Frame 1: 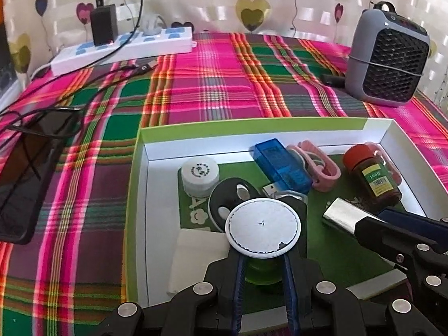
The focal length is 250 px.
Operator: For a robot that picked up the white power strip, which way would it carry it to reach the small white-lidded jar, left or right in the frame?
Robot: right
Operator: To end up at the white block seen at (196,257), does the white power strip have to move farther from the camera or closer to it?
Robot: closer
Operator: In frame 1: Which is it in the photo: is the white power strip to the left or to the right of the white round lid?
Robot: left
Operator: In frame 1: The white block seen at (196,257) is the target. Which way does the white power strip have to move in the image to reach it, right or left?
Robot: right
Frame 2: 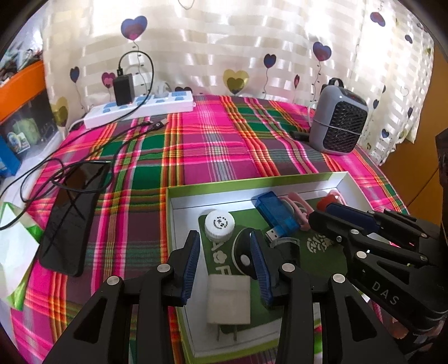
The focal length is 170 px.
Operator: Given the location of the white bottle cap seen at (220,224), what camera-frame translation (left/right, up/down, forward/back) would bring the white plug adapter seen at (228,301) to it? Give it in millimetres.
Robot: 7 mm to the left, 50 mm up, 44 mm forward
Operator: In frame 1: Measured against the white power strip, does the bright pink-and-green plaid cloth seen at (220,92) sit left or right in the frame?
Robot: right
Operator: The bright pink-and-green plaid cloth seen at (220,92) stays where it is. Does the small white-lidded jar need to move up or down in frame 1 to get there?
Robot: up
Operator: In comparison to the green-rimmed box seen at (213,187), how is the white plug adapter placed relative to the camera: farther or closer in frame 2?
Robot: closer
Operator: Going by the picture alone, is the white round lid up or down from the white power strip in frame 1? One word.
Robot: down
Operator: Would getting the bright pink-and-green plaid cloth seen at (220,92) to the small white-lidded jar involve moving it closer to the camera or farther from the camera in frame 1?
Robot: closer
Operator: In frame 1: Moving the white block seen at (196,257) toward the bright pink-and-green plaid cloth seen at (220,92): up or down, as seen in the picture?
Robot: up
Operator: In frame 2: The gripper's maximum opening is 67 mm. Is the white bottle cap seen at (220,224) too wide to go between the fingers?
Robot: nope
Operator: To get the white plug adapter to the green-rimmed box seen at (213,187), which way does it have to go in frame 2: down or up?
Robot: up
